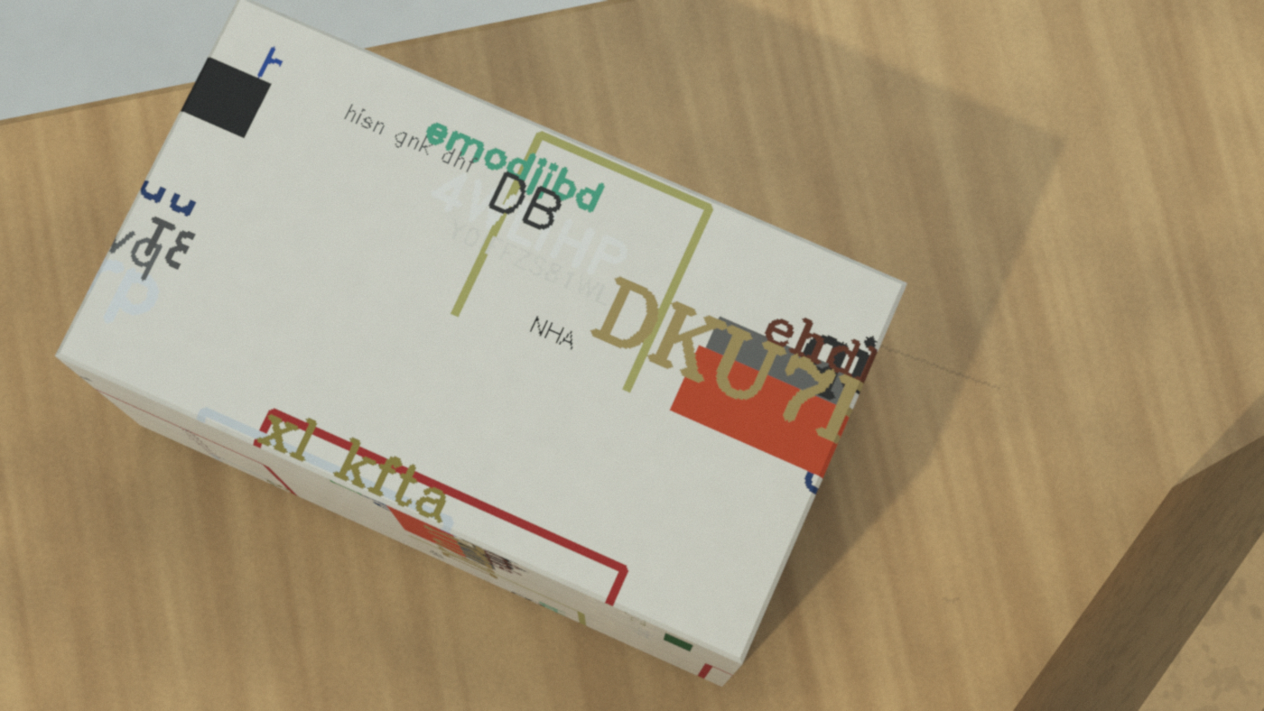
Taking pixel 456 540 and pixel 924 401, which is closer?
pixel 456 540

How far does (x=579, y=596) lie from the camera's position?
0.374 meters

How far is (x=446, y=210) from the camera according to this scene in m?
0.376

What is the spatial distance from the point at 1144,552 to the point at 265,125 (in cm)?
18.0

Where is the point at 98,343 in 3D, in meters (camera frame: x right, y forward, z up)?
(-0.090, 0.371, 0.002)

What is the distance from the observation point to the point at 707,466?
367 millimetres

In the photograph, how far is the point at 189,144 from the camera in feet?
1.240

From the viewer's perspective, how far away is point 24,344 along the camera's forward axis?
44.2 centimetres

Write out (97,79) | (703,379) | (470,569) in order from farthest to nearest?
(97,79)
(470,569)
(703,379)

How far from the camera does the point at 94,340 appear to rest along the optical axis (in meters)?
0.371

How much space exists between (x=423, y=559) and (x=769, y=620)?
69 mm

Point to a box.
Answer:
(482, 338)

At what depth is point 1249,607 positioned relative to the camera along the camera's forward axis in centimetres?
31.4

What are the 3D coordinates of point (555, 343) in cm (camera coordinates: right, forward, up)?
(-1.3, 37.1, 0.2)

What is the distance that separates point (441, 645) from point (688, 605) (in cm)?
8.4

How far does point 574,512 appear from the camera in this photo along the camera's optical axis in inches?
14.40

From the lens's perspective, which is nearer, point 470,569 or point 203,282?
point 203,282
